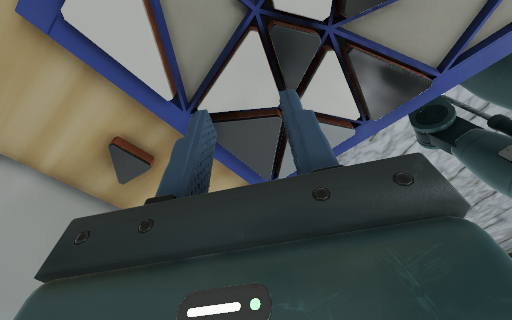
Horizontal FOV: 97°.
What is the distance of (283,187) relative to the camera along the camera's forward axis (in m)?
0.065

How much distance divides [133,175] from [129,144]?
3.4 centimetres

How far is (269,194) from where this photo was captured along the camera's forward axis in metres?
0.064

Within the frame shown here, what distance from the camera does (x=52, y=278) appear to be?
0.202 feet

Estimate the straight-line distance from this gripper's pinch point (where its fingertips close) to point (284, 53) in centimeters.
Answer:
4.9

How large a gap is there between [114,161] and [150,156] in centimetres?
3.3

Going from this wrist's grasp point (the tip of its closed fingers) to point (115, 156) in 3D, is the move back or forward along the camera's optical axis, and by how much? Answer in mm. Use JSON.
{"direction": "forward", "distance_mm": 72}

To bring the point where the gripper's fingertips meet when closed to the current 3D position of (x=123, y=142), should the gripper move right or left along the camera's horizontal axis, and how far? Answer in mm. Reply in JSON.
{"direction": "left", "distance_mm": 124}

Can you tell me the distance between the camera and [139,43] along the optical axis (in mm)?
146

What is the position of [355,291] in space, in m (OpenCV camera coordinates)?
(0.018, 0.024, 0.042)

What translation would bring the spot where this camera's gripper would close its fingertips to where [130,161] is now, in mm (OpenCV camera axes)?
(-118, 32, 77)

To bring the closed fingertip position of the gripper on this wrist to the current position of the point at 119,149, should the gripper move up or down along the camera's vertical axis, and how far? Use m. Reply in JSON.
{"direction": "down", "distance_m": 0.021}

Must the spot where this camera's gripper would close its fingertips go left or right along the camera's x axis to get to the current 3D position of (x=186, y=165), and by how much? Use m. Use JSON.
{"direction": "left", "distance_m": 0.026}

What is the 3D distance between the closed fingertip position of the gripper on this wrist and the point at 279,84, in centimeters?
4.7

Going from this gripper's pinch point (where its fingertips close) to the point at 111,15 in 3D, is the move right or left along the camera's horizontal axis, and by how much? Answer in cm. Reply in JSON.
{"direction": "left", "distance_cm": 7.9}

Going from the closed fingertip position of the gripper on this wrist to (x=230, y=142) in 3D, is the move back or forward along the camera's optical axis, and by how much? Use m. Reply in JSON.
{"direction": "forward", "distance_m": 0.050}

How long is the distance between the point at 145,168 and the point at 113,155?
3.1 cm

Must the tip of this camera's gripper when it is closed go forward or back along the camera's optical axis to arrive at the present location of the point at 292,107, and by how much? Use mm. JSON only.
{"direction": "back", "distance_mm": 28}

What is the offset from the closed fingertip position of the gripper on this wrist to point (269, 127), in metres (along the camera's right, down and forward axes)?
(0.018, 0.003, 0.042)

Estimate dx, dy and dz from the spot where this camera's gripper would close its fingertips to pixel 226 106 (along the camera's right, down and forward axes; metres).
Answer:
(-0.016, -0.011, 0.028)
